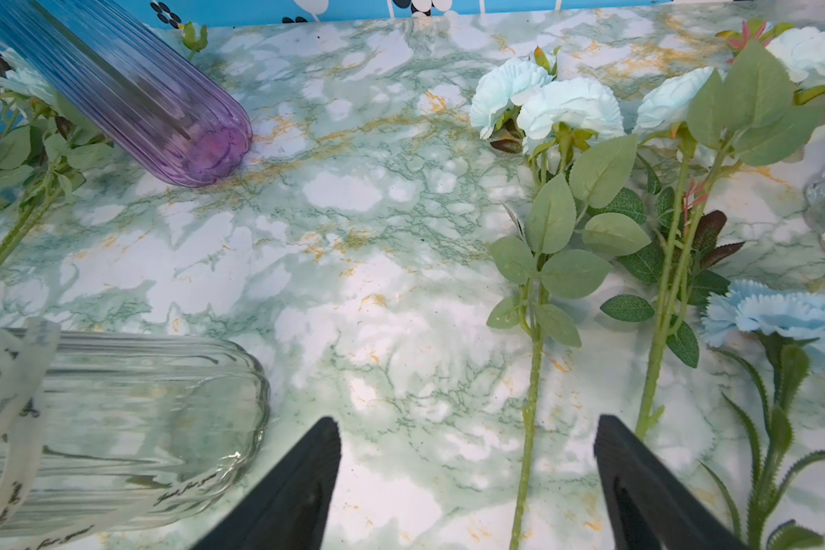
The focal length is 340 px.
Is it wrong to say that the blue bloom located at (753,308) sits right of the purple vase from the camera's point of view?
=> no
If the box drawn around the blue bloom is expanded until it covers the purple vase too, which vertical edge of the box stays where it was, the right or left one?
=> right
A list sorted from nearest to farthest from the camera puts the blue bloom before the purple vase. Is that order wrong or correct?
=> correct
